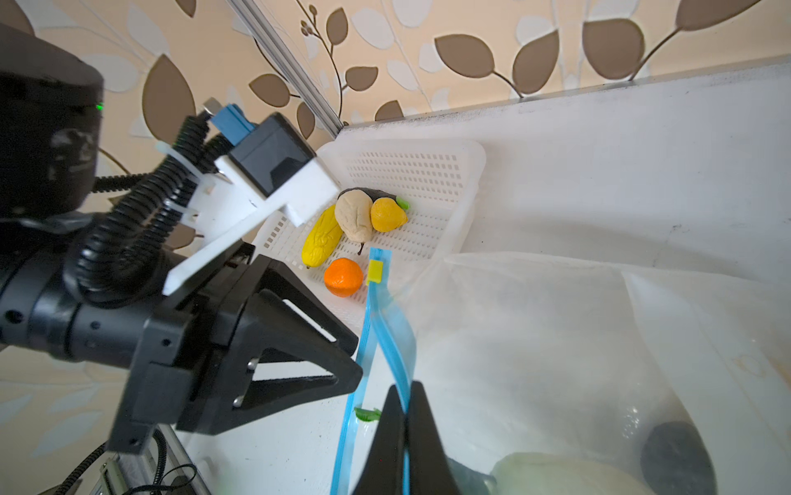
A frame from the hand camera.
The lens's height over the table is 13.1 inches.
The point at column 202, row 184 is 11.5 inches above the table.
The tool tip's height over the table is 9.4 inches.
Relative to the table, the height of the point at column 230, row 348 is 9.9 inches.
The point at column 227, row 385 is 9.5 inches above the table.
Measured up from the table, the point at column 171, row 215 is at 11.5 inches.
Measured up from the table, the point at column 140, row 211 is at 12.0 inches.
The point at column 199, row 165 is 11.8 inches above the table.
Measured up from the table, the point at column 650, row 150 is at 0.0 inches.
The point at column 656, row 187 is 0.0 inches above the table.
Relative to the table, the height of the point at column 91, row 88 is 13.4 inches.
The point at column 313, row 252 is 1.7 inches above the table.
